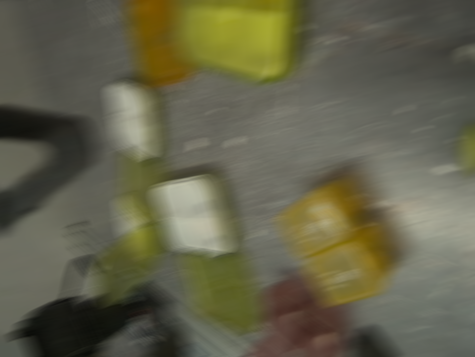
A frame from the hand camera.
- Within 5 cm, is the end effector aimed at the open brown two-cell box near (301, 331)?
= no
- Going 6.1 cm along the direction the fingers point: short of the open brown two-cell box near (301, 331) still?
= yes
